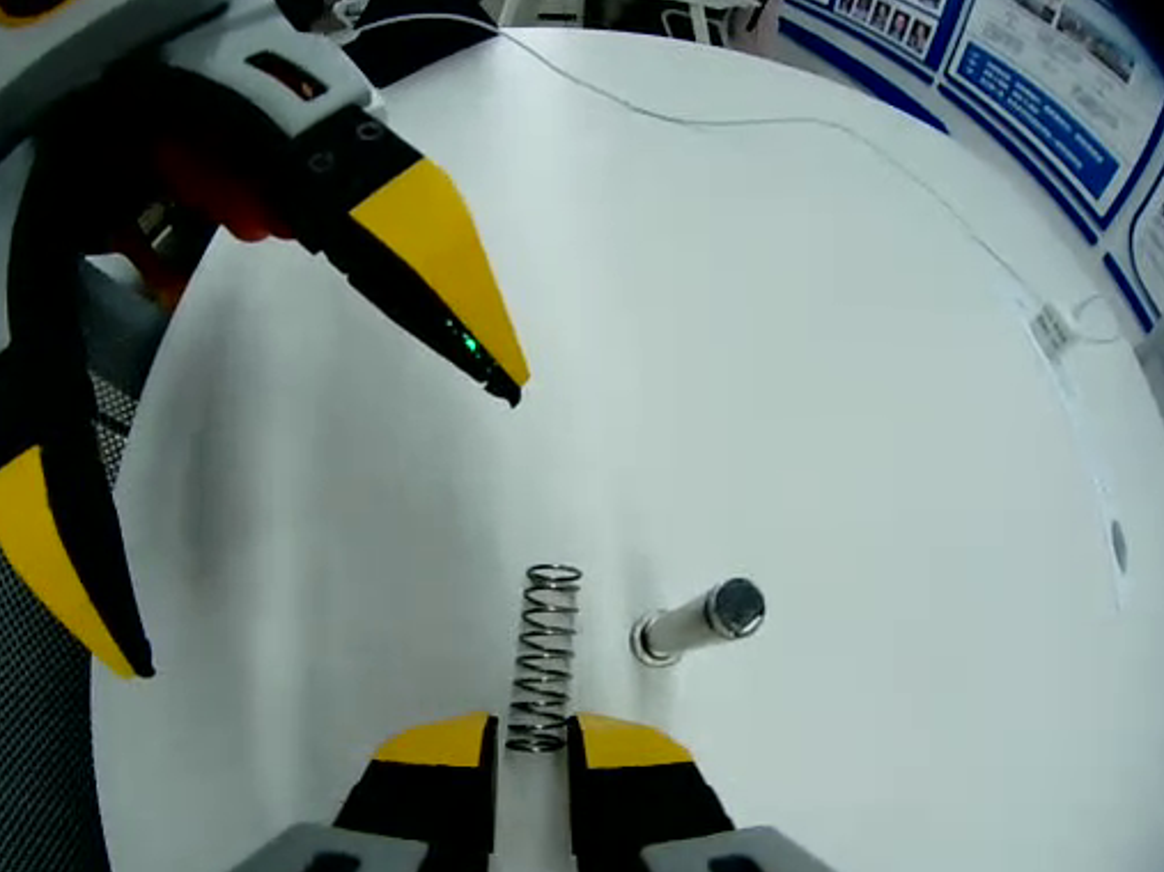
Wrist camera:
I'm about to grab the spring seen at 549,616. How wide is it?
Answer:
1.5cm
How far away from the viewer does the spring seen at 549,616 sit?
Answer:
13.5cm
